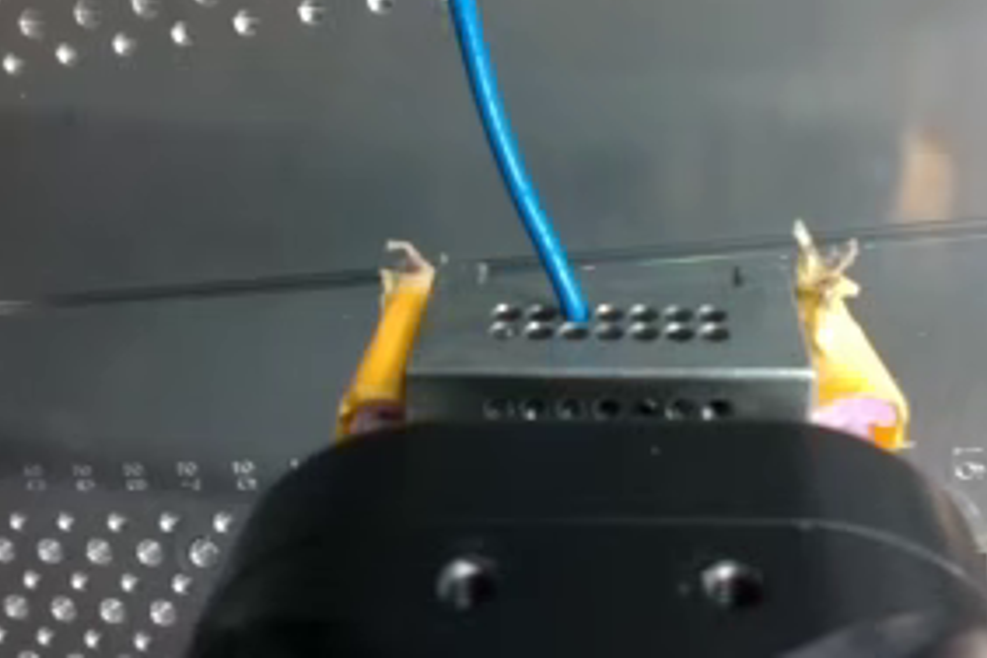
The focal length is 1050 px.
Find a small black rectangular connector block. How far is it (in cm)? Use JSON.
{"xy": [684, 351], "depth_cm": 10.9}
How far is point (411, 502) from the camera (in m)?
0.081
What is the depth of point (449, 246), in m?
0.278
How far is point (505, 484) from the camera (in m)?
0.083
